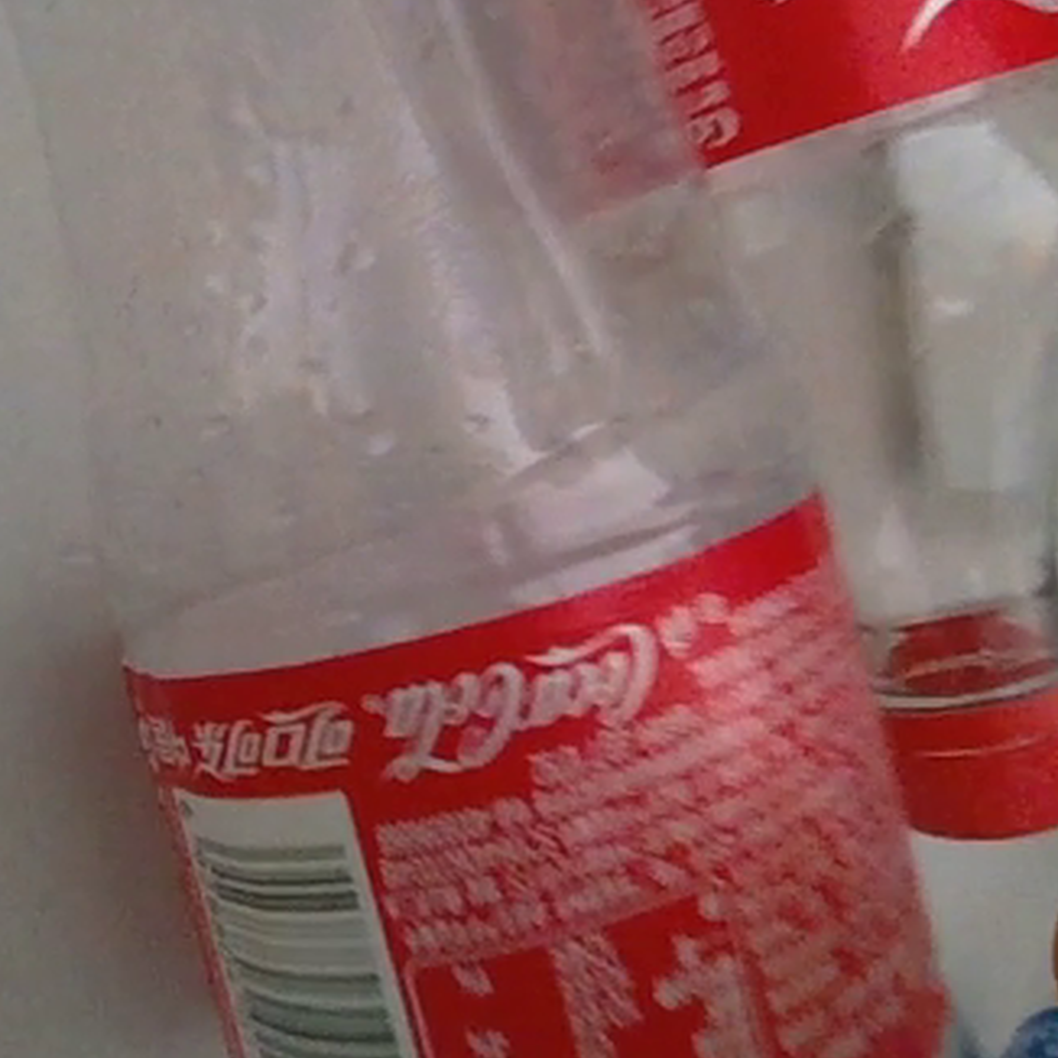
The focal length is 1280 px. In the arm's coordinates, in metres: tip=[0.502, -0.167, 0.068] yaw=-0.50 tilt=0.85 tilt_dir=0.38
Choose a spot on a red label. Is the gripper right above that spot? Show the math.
Red label: at (563, 913)
Going straight down, the gripper lands at: (415, 908)
Gap right in the image ~ 0.004 m
Gap up in the image ~ 0.001 m
Image right, in the arm's axes = (cos(yaw), sin(yaw)) = (cos(-0.50), sin(-0.50)) = (0.878, -0.479)
Image up, in the arm's axes = (-sin(yaw), cos(yaw)) = (0.479, 0.878)
Move = gap right * image right + gap up * image up = 0.004 * (0.878, -0.479) + 0.001 * (0.479, 0.878) = (0.004, -0.001) m
New position = tip + move = (0.502, -0.167) + (0.004, -0.001) = (0.506, -0.168) m
Length of the move = sqrt(0.004**2 + (-0.001)**2) = 0.004 m
Lined up (within 0.02 m)? 0.004 < 0.02, so yes
